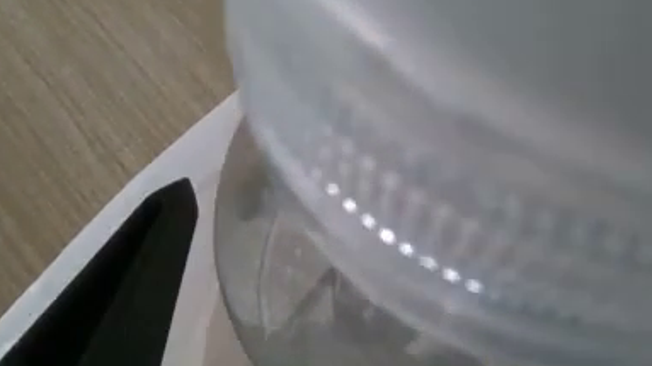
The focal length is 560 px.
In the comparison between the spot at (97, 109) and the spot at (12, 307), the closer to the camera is the spot at (12, 307).
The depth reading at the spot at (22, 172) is 200 millimetres.
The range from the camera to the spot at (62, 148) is 201 millimetres.
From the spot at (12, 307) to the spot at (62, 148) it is 59 millimetres.
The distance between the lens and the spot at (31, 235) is 190 millimetres.
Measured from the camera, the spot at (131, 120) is 204 millimetres away.
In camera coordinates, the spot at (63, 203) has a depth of 194 millimetres.
